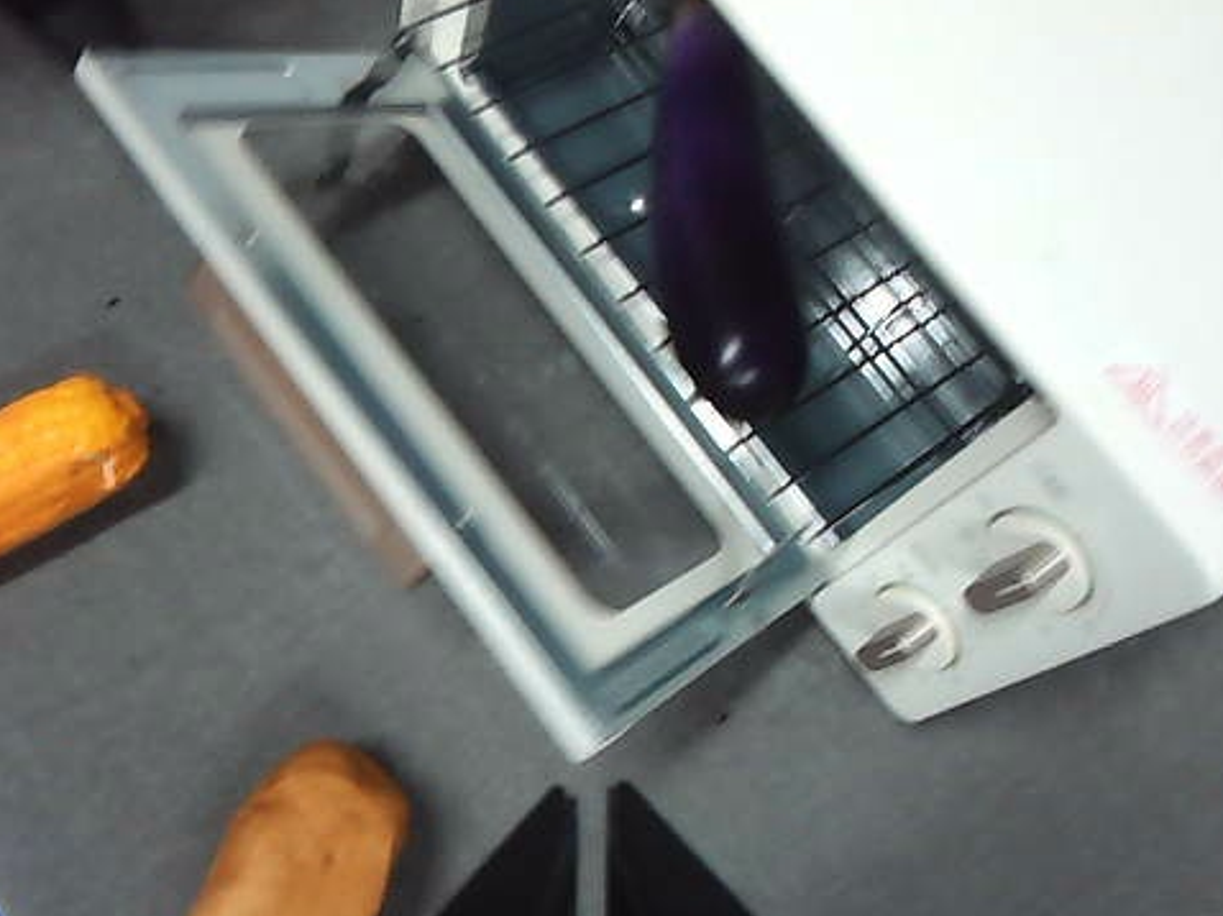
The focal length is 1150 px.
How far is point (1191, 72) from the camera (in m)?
0.370
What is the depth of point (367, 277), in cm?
50.8
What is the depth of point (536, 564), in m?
0.345
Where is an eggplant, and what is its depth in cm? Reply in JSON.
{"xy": [727, 292], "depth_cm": 42.0}
